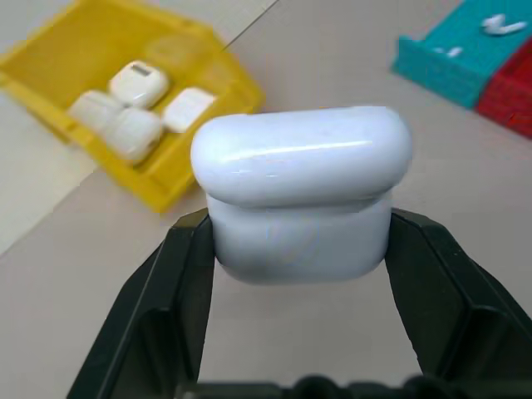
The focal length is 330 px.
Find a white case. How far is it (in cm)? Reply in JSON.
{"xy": [301, 194], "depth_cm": 7.4}
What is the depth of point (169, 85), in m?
0.277
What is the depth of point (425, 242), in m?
0.074
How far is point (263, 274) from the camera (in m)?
0.088
